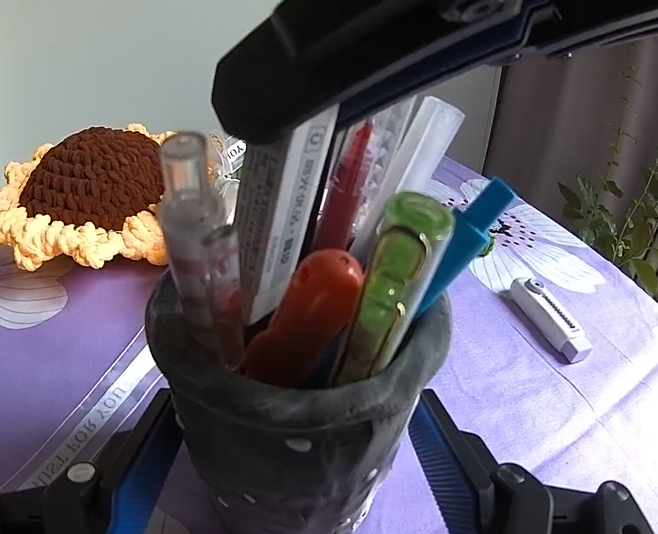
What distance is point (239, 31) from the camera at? 53 centimetres
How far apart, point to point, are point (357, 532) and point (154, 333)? 11 centimetres
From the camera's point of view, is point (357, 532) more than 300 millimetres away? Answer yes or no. no
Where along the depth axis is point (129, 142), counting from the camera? 26 centimetres
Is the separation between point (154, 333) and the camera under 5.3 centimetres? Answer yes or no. no
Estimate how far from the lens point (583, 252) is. 34 centimetres
